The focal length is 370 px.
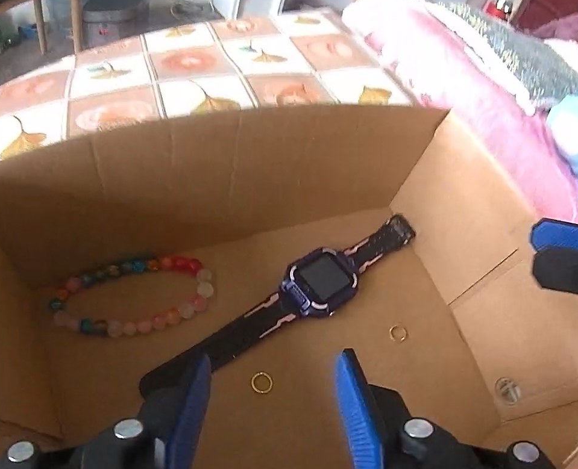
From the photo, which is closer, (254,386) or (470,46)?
(254,386)

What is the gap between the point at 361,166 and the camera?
25.2cm

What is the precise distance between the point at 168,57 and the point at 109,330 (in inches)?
13.39

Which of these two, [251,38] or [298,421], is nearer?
[298,421]

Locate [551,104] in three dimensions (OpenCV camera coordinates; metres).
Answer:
(0.464, -0.243, 0.508)

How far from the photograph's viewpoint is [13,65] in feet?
3.446

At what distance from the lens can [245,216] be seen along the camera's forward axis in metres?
0.243

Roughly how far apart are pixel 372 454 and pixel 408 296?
21.3 centimetres

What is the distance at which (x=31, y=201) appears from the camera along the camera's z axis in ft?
0.501

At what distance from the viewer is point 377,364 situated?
23.2 cm

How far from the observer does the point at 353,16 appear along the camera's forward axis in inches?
23.63

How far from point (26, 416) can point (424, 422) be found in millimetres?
170

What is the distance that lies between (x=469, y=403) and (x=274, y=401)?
14.8 centimetres

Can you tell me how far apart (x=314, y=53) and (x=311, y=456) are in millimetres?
460

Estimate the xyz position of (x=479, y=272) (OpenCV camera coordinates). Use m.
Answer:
(0.137, 0.025, 0.240)

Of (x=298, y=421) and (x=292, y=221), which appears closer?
(x=298, y=421)

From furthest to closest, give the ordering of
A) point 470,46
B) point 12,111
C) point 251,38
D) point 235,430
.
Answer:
point 470,46, point 251,38, point 12,111, point 235,430

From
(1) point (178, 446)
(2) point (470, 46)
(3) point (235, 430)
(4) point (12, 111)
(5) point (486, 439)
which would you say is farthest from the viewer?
(2) point (470, 46)

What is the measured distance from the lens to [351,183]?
0.264 metres

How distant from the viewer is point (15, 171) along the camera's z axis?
0.135m

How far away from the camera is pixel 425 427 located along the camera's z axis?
2.88 inches

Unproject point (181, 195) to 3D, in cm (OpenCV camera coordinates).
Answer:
(-6.0, -2.3, 20.3)

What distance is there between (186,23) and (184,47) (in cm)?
131.2
